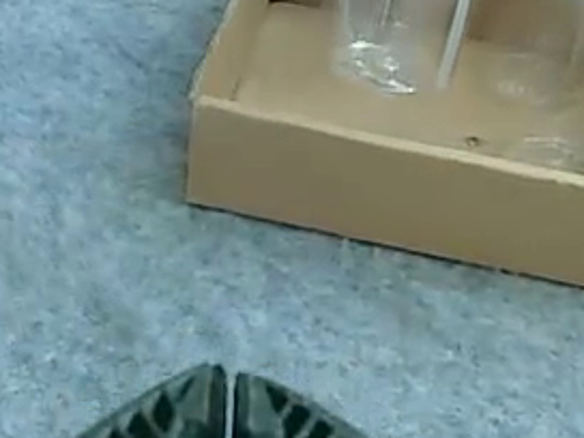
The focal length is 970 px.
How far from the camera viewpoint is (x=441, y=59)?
37.5 centimetres

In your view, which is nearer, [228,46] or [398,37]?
[228,46]

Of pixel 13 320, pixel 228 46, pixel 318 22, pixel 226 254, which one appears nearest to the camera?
pixel 13 320

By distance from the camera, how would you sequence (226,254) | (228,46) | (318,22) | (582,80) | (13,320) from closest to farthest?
(13,320), (226,254), (228,46), (582,80), (318,22)

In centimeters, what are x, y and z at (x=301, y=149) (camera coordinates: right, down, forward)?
(0.3, -2.1, 28.3)

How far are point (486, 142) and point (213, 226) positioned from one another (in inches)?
4.51

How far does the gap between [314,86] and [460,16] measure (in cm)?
6.1

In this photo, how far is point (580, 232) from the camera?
28.8 centimetres

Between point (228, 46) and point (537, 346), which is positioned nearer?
point (537, 346)

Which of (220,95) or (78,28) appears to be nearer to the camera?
(220,95)

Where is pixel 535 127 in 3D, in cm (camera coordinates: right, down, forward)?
(9.3, -3.5, 36.7)

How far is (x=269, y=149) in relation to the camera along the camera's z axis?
28.5 centimetres

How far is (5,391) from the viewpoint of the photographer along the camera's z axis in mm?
244

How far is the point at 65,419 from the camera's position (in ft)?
0.789

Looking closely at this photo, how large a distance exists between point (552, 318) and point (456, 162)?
0.058 metres

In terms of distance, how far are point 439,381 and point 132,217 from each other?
10.6cm

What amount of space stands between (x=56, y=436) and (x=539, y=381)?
13.2 centimetres

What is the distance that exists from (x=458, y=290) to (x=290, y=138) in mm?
70

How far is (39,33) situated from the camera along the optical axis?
37.0 cm

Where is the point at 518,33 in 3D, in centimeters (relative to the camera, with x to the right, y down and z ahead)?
(9.1, -7.5, 38.8)

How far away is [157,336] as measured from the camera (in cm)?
26.5

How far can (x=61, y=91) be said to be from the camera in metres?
0.344

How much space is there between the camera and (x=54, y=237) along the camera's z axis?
0.289m
